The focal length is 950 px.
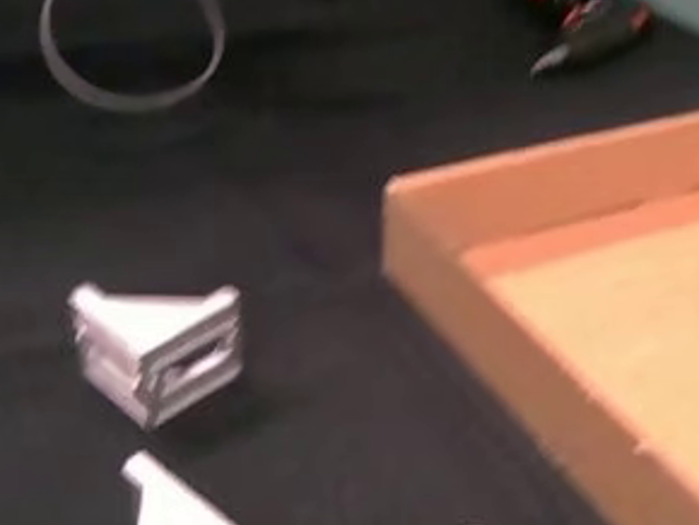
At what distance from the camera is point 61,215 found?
41.1 cm

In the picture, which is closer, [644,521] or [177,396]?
[644,521]

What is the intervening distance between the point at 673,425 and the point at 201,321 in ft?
0.533

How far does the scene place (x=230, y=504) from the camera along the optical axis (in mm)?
284

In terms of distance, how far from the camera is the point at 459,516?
0.283m

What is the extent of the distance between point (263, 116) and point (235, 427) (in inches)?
8.95

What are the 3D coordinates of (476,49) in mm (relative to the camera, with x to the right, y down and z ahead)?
(78, -131, 584)

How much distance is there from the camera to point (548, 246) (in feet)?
1.334

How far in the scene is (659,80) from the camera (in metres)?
0.558

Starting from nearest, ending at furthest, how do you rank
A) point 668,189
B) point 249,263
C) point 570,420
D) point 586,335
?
point 570,420 → point 586,335 → point 249,263 → point 668,189

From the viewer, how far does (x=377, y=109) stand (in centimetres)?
50.9

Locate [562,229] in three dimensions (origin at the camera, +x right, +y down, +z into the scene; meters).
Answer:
(0.094, -0.014, 0.418)

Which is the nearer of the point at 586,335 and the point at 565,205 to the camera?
the point at 586,335

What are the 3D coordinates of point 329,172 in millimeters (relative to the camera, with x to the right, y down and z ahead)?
(-10, -43, 453)

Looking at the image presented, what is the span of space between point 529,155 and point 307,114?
5.75 inches

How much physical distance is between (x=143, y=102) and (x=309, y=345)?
19.9 centimetres

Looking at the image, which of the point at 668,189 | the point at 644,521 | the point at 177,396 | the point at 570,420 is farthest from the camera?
the point at 668,189

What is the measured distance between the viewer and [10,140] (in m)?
0.463

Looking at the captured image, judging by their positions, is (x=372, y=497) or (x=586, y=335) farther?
(x=586, y=335)

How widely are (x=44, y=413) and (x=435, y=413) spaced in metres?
0.130

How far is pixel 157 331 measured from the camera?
11.69 inches

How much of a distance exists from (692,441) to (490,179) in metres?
0.132

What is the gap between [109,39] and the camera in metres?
0.564
